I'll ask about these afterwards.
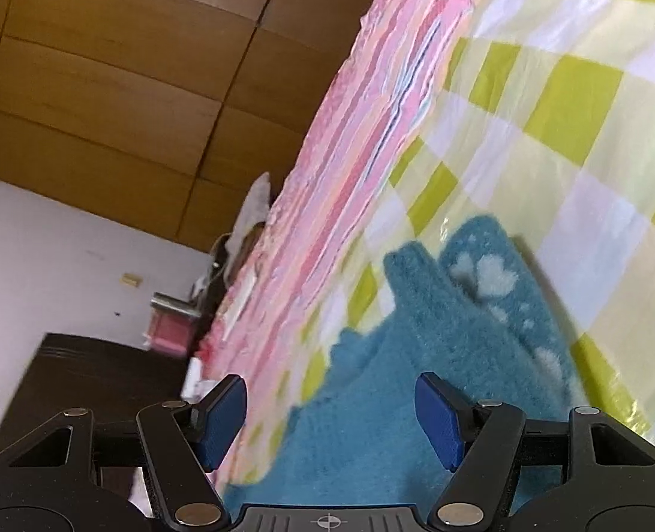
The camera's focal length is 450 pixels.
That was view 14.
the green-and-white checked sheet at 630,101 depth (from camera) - 0.16 metres
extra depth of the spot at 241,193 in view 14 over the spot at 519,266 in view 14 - 2.14 metres
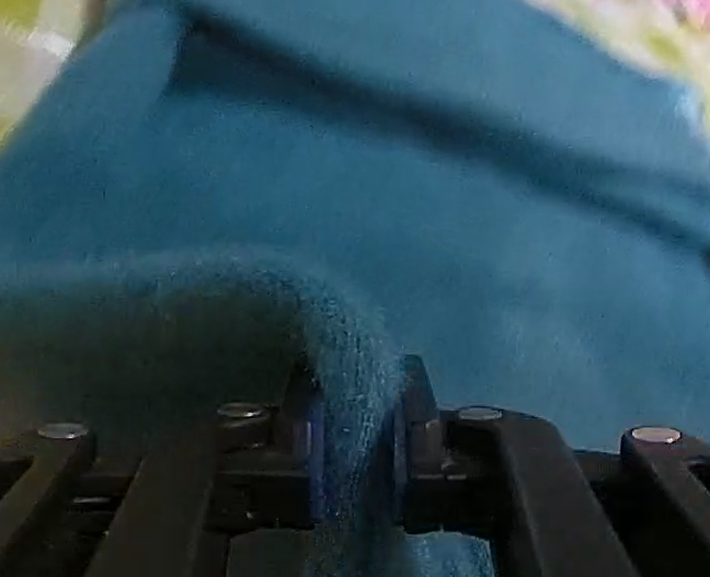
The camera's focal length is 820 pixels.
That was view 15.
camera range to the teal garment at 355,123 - 0.34 metres
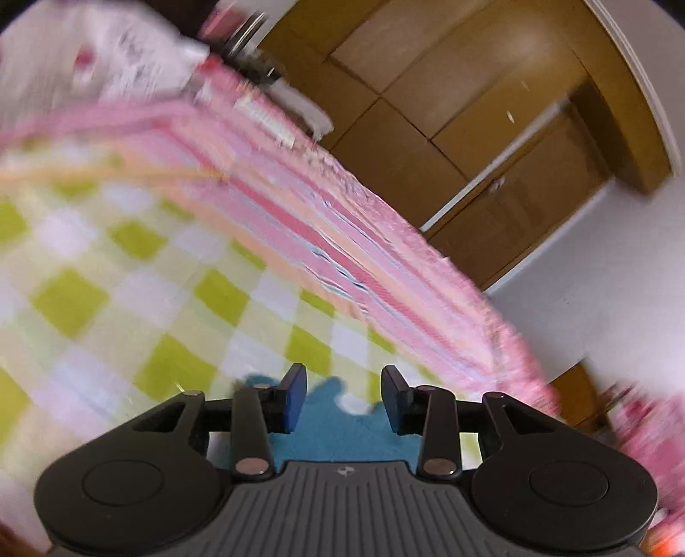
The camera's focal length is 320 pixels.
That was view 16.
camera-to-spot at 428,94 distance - 1.68 metres
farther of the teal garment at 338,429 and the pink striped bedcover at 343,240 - the pink striped bedcover
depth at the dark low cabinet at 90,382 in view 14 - 1.38 metres
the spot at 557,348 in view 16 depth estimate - 2.07 metres
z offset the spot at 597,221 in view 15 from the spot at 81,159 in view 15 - 0.16 metres
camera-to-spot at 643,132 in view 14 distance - 0.15 metres
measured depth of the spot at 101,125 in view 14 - 2.05 metres
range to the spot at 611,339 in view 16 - 1.67 metres
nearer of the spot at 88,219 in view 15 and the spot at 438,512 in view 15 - the spot at 438,512 in view 15
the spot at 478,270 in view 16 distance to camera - 3.01 metres
